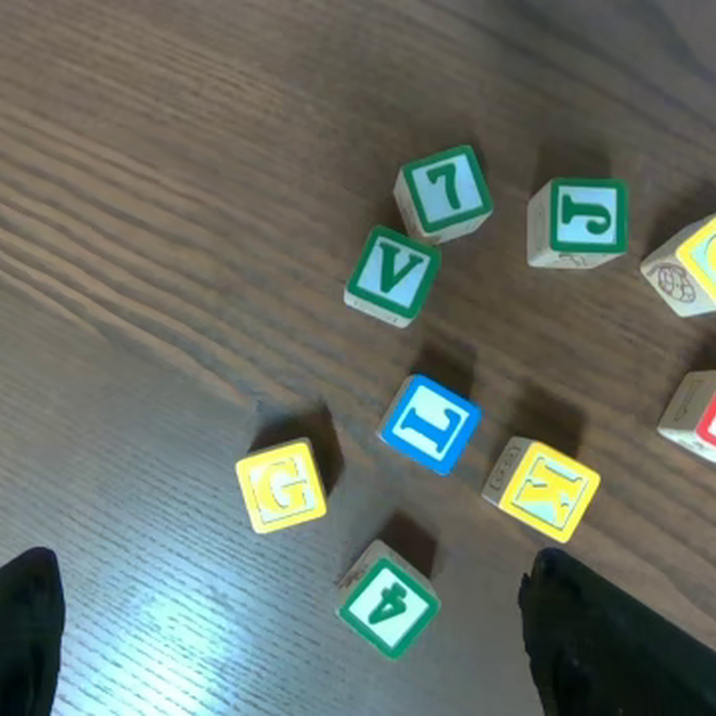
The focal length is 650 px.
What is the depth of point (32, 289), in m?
0.30
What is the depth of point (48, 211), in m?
0.30
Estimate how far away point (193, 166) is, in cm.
29.6
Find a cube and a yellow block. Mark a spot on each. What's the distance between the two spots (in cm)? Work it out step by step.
Cube: pixel (713, 261), depth: about 24.9 cm
Yellow block: pixel (279, 480), depth: about 25.5 cm
Gap in the image plane: about 18.9 cm
Depth gap = 25.5 - 24.9 = 0.6 cm
Total distance = sqrt(gap in the image plane^2 + depth gap^2) = sqrt(18.9^2 + 0.6^2) = 18.9 cm
